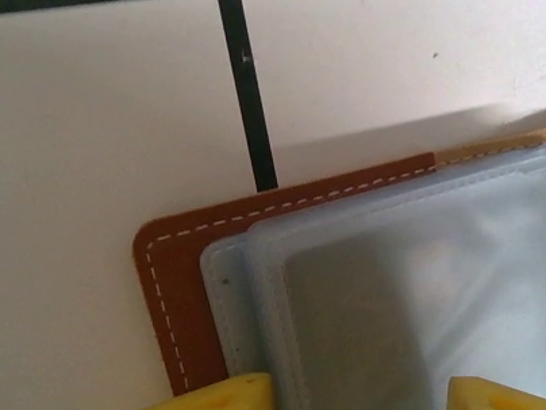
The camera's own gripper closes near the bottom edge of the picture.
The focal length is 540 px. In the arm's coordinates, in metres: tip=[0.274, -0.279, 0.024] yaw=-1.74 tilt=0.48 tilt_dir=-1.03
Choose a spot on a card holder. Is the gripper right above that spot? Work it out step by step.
Card holder: pixel (192, 271)
Where the gripper would land: (358, 397)
Error right in the picture ≈ -0.026 m
Error up in the picture ≈ 0.024 m
Picture right, in the arm's axes = (cos(yaw), sin(yaw)) = (cos(-1.74), sin(-1.74)) = (-0.168, -0.986)
Picture up, in the arm's axes = (-sin(yaw), cos(yaw)) = (0.986, -0.168)
Move = error right · picture right + error up · picture up = -0.026 · (-0.168, -0.986) + 0.024 · (0.986, -0.168) = (0.028, 0.022) m
New position = tip + move = (0.274, -0.279) + (0.028, 0.022) = (0.302, -0.257) m
Distance to move = √(0.028² + 0.022²) = 0.036 m
Lined up (within 0.02 m)? 0.036 ≥ 0.02, so no
